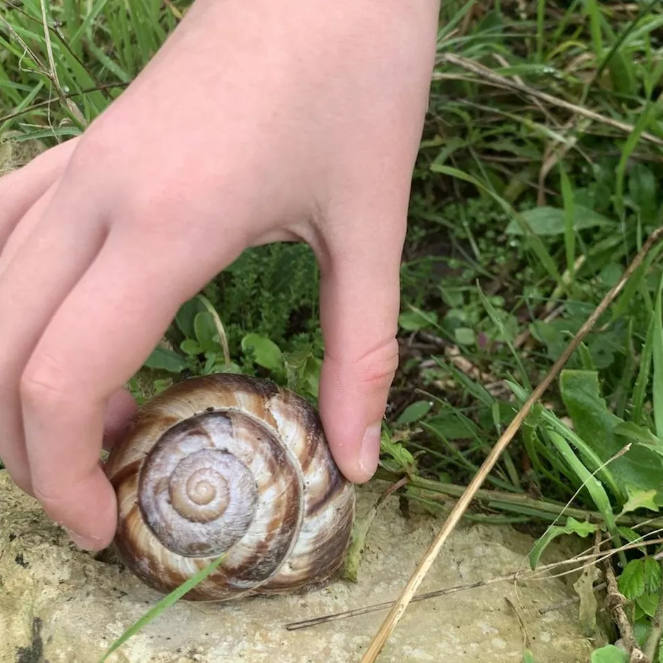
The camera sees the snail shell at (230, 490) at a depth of twenty-two centimetres.
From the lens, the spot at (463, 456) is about twenty-seven centimetres away.
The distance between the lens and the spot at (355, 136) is twenty-one centimetres.
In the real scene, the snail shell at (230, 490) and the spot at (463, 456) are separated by seven centimetres, point to point.
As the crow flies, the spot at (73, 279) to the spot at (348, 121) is five centimetres.
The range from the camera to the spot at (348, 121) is twenty centimetres.
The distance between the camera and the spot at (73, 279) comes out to nineteen centimetres.
